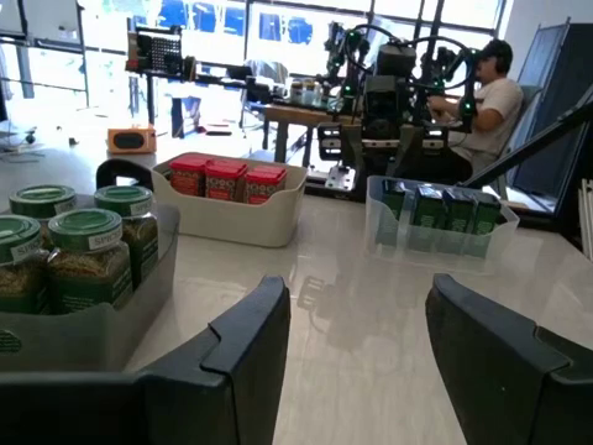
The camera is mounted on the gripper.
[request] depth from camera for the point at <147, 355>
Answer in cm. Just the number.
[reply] 37.3
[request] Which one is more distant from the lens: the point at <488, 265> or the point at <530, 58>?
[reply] point at <530, 58>
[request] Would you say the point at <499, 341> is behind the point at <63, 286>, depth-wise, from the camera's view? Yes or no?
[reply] no
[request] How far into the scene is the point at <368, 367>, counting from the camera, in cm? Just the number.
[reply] 38.7
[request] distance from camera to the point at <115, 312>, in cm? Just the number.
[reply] 30.1
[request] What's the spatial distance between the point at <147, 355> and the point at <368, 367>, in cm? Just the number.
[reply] 20.9
